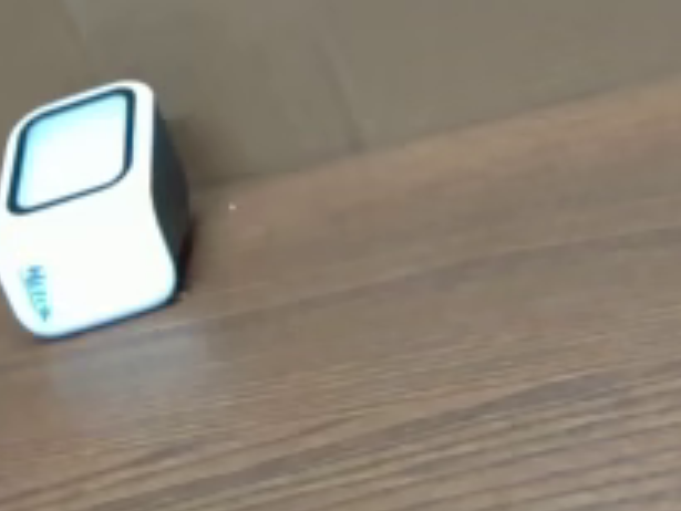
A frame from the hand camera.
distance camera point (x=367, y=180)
622 millimeters

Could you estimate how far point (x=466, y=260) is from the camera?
505 millimeters

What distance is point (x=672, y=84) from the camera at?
592 millimeters

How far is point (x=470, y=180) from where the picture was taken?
576 millimeters

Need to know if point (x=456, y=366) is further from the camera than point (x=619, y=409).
yes

